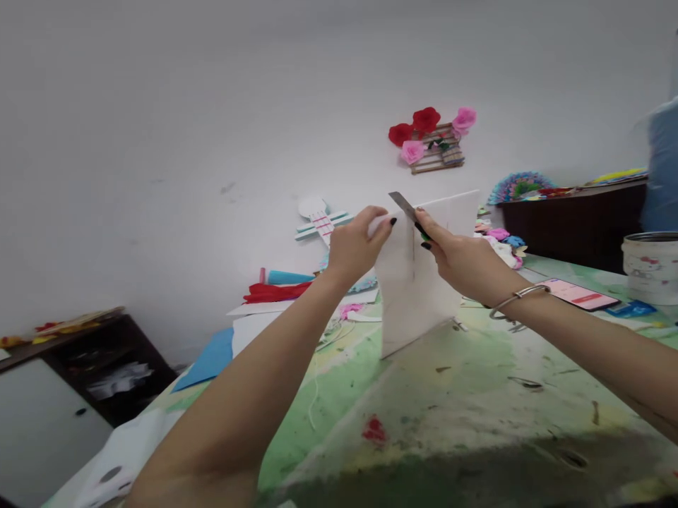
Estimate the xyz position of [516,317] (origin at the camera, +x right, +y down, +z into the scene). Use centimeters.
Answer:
(15.0, 7.2, 17.0)

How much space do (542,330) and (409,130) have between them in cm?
101.4

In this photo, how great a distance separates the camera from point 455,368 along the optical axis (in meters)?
0.380

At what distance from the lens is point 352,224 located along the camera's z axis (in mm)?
249

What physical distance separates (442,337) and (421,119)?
3.260 feet

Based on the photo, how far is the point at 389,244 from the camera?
30.0 cm

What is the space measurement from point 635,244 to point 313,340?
26.31 inches

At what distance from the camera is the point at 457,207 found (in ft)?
1.061

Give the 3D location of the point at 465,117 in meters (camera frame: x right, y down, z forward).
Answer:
(0.483, -0.690, 0.797)

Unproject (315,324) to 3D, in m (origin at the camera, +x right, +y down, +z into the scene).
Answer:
(-0.022, 0.091, 0.220)

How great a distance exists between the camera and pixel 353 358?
49.1 centimetres

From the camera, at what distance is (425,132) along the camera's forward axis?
2.777ft

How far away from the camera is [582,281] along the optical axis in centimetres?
51.5

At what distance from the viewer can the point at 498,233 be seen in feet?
2.647

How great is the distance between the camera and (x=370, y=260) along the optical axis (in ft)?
0.835

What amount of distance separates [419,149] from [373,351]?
945 mm
